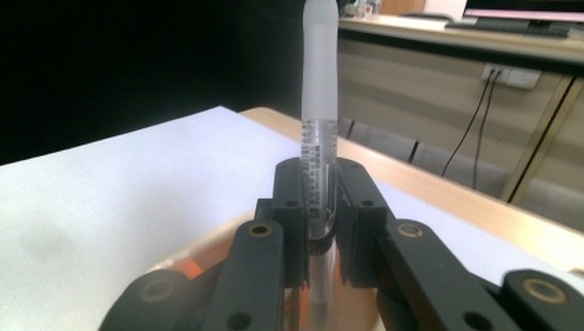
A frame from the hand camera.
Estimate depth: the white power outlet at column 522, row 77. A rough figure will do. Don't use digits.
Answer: forty-two inches
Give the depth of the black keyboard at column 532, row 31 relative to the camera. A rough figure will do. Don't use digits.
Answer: forty-six inches
